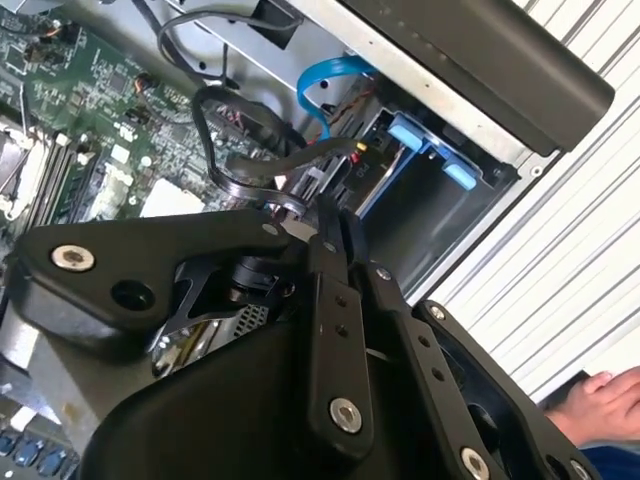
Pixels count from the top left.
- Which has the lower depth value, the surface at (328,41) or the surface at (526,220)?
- The surface at (328,41).
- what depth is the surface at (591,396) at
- 56.6 centimetres.
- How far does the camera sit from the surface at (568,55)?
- 16.0 centimetres.
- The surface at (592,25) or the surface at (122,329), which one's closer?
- The surface at (122,329).
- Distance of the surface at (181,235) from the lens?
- 9.4 centimetres.
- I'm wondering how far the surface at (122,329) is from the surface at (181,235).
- 3.2 centimetres.
